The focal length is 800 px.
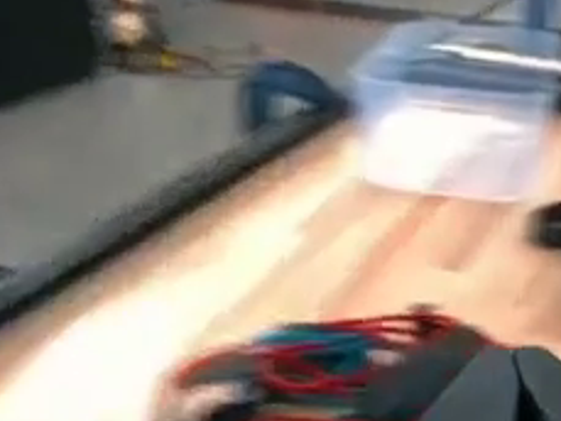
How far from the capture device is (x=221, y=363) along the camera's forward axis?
1.162ft

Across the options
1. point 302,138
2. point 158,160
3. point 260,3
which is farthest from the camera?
point 260,3

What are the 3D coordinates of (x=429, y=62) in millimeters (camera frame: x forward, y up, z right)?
(753, 141, 144)

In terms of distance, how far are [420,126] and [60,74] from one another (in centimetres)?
332.6

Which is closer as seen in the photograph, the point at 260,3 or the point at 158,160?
the point at 158,160

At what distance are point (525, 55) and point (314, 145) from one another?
0.23 metres

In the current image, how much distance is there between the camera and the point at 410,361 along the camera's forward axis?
0.34 m

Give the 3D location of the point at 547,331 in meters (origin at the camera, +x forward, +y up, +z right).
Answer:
(0.393, -0.063, 0.138)

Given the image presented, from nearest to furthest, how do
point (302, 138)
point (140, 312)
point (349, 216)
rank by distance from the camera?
point (140, 312), point (349, 216), point (302, 138)

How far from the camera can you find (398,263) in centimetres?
47.0

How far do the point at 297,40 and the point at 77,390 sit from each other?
414.9cm

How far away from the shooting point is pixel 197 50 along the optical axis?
425.7cm

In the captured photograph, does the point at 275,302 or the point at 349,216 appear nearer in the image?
the point at 275,302

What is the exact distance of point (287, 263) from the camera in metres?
0.48

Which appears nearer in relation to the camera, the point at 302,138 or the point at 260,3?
the point at 302,138

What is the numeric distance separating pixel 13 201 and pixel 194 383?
245.0 cm

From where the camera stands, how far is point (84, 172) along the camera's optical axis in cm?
288.9

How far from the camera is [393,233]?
50.4cm

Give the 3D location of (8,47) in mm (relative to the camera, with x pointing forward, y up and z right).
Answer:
(3451, 638, -1042)

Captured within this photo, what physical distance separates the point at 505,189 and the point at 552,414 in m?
0.48

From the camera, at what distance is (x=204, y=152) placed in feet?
9.81

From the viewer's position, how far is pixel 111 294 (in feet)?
1.49

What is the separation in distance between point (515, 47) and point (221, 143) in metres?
2.39
